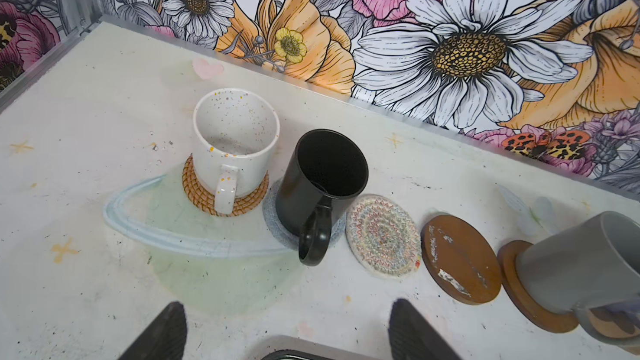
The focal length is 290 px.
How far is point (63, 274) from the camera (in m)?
0.27
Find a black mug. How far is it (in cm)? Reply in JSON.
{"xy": [327, 148], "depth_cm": 33.8}
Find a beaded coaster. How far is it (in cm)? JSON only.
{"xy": [382, 233], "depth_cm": 38.1}
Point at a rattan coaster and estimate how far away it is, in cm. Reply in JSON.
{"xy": [200, 197], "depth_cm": 34.6}
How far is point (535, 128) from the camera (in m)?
0.55
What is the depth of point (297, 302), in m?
0.31
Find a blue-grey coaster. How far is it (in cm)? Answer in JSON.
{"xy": [284, 236], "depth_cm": 34.4}
